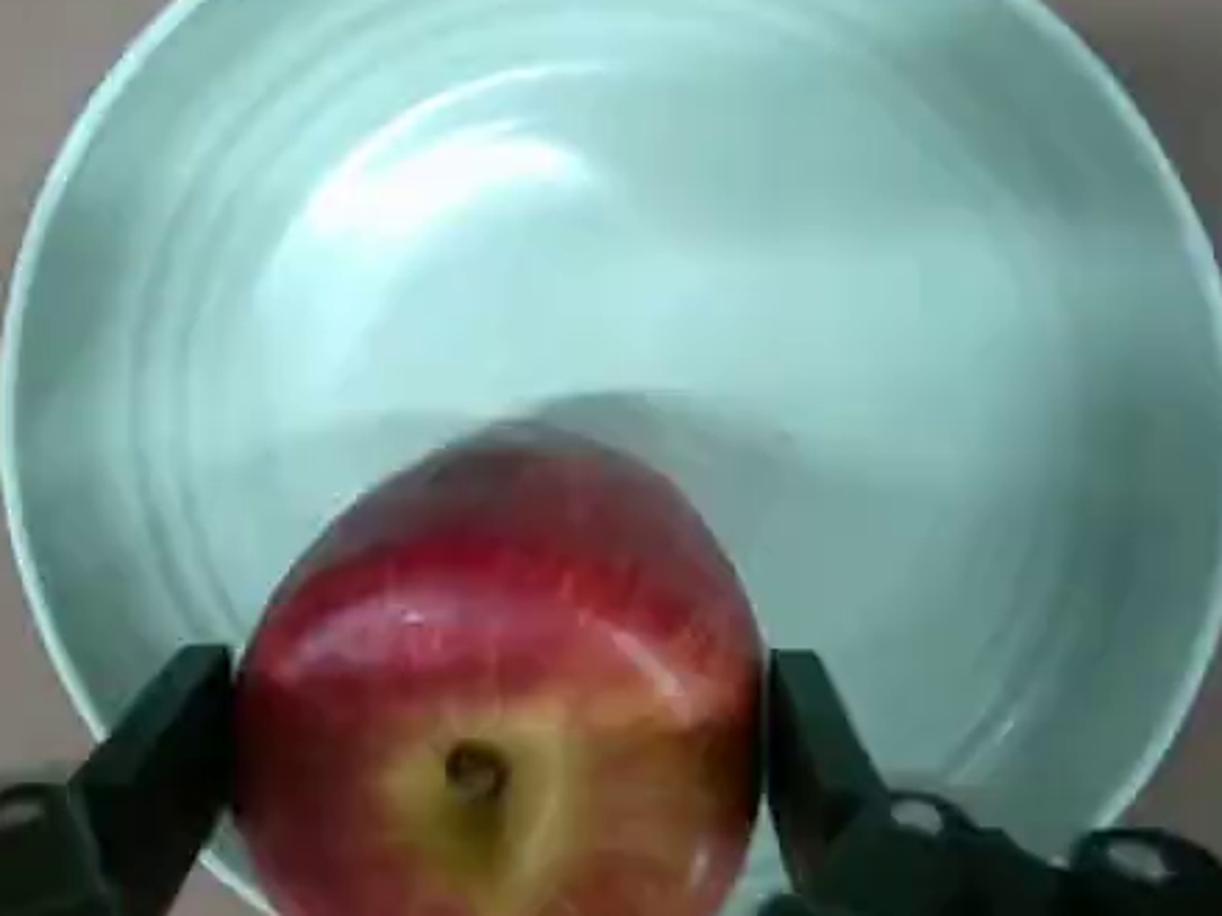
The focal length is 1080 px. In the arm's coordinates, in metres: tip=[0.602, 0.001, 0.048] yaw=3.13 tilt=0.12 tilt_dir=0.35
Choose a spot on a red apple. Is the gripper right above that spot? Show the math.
Red apple: at (496, 747)
Spot straight below the gripper: (504, 680)
Error right in the image ≈ 0.005 m
Error up in the image ≈ 0.007 m, after correcting for the viewing angle (in raw pixels, the point is below the landing spot)
Image right, in the arm's axes = (cos(yaw), sin(yaw)) = (cos(3.13), sin(3.13)) = (-1.000, 0.012)
Image up, in the arm's axes = (-sin(yaw), cos(yaw)) = (-0.012, -1.000)
Move = error right × image right + error up × image up = 0.005 × (-1.000, 0.012) + 0.007 × (-0.012, -1.000) = (-0.005, -0.007) m
Target = tip + move = (0.602, 0.001) + (-0.005, -0.007) = (0.597, -0.006) m
Length of the move = √((-0.005)² + (-0.007)²) = 0.009 m
Lined up (within 0.02 m)? 0.009 < 0.02, so yes
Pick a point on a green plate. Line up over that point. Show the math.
Green plate: at (613, 204)
Spot straight below the gripper: (504, 680)
Error right in the image ≈ 0.012 m
Error up in the image ≈ 0.066 m
Image right, in the arm's axes = (cos(yaw), sin(yaw)) = (cos(3.13), sin(3.13)) = (-1.000, 0.012)
Image up, in the arm's axes = (-sin(yaw), cos(yaw)) = (-0.012, -1.000)
Move = error right × image right + error up × image up = 0.012 × (-1.000, 0.012) + 0.066 × (-0.012, -1.000) = (-0.013, -0.066) m
Target = tip + move = (0.602, 0.001) + (-0.013, -0.066) = (0.589, -0.065) m
Length of the move = √((-0.013)² + (-0.066)²) = 0.067 m
Lined up before moving (within 0.02 m)? 0.067 ≥ 0.02, so no
